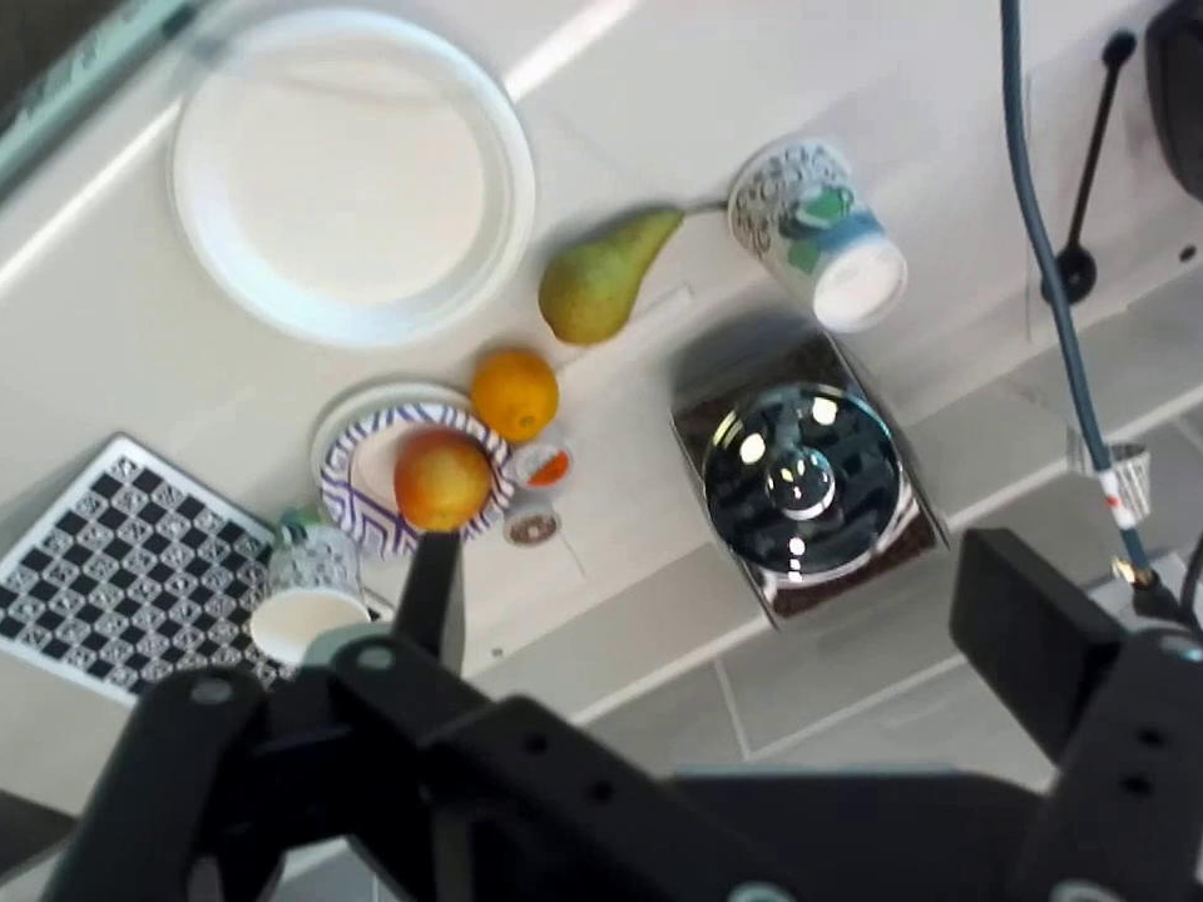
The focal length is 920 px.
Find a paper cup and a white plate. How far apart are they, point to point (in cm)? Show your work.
Paper cup: pixel (806, 227), depth ~ 57.1 cm
White plate: pixel (355, 177), depth ~ 58.5 cm
Difference in the image plane ~ 28.5 cm
Depth difference = 58.5 - 57.1 = 1.4 cm
Distance = sqrt(difference in the image plane**2 + depth difference**2) = sqrt(28.5**2 + 1.4**2) = 28.5 cm
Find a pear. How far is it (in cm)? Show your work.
Position in the image: (594, 273)
Edges: (561, 340), (628, 219)
Size in the image = sqrt((628 - 561)**2 + (340 - 219)**2) = 138 px
Actual size ~ 9.3 cm
Distance from the camera = focal length * actual size / size in the image = 920 * 9.3 / 138 = 62.0 cm
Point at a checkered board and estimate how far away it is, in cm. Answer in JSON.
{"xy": [120, 593], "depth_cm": 74.6}
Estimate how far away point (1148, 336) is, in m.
0.730
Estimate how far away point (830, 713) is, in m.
0.725
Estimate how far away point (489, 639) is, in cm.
92.8
